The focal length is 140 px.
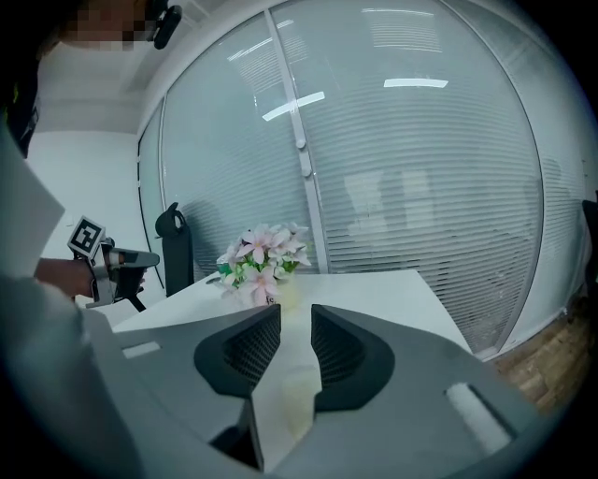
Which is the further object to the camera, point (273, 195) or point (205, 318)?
point (273, 195)

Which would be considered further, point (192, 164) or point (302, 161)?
point (192, 164)

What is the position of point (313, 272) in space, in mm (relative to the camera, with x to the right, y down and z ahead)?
(56, 129, 507)

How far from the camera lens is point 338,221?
0.441 meters

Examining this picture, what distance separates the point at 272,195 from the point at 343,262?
0.351 meters

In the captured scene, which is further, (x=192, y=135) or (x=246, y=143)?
(x=192, y=135)

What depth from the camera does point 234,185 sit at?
0.559m

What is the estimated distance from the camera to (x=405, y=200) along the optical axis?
0.354m

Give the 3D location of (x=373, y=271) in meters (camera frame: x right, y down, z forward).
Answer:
(0.255, 0.116, 0.439)

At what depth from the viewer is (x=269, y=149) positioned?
1.531 feet

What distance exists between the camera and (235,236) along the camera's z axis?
619mm

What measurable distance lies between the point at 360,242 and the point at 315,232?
0.150 meters

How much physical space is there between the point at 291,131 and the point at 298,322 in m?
0.560

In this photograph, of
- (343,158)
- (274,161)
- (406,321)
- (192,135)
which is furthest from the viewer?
(192,135)

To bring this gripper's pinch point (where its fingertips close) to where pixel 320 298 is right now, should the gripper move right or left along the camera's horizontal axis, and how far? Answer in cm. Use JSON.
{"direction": "right", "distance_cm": 6.0}

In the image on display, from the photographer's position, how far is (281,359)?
0.567ft

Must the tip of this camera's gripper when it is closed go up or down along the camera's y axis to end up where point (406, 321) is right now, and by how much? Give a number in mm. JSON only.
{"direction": "down", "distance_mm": 92}

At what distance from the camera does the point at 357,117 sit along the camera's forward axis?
341 mm

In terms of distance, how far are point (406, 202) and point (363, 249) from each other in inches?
7.83

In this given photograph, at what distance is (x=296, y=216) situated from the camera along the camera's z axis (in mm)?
490

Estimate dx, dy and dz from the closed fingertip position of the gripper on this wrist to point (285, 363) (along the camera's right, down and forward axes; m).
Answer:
(-0.012, 0.131, 0.059)

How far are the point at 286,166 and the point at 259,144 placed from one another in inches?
6.08

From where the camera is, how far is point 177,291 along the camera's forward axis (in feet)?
2.031

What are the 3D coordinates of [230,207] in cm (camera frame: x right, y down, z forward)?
(-30.6, -13.7, 59.5)

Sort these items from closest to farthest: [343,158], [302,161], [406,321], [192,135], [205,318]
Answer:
[406,321] < [205,318] < [343,158] < [302,161] < [192,135]

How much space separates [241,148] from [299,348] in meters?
0.674

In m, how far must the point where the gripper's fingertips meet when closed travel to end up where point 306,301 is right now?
0.231
